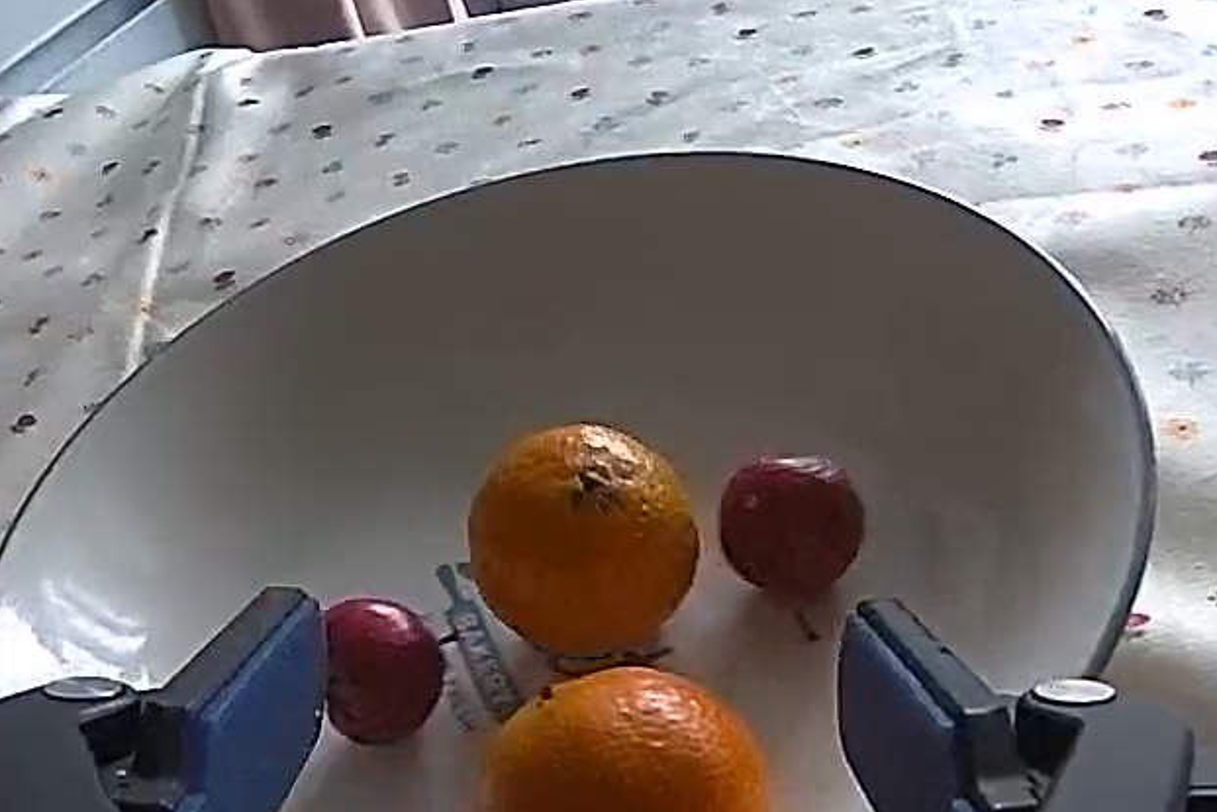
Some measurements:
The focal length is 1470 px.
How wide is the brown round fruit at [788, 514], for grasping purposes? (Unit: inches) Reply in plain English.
Around 1.0 inches across.
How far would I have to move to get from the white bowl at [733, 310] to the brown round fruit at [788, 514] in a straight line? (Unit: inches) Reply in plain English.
That's roughly 2.8 inches.
